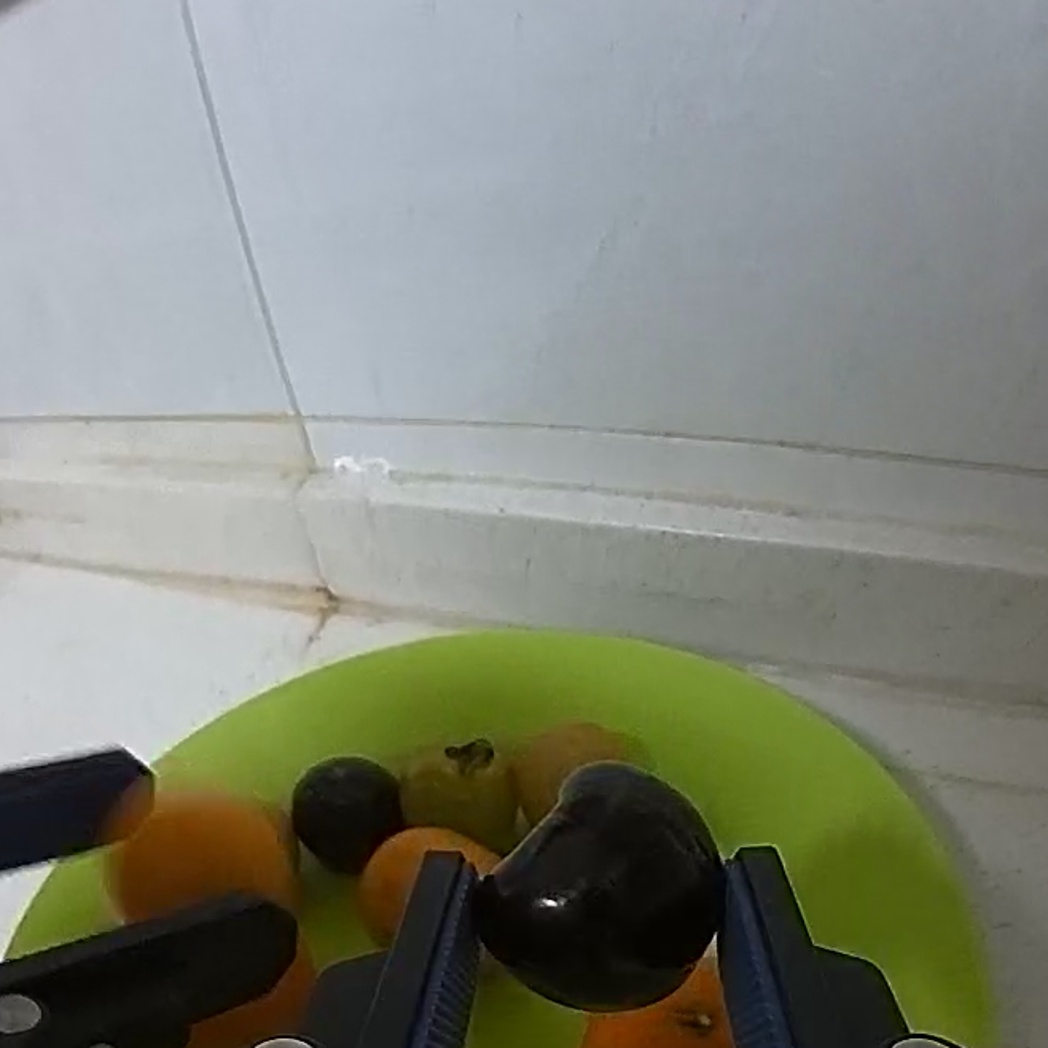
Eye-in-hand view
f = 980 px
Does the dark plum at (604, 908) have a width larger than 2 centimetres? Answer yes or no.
yes
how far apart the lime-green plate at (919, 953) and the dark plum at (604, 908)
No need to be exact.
Measured point to point, the lime-green plate at (919, 953) and the dark plum at (604, 908) are 9 centimetres apart.
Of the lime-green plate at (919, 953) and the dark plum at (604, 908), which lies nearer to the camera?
In this photo, of the lime-green plate at (919, 953) and the dark plum at (604, 908), the one closer to the camera is the dark plum.
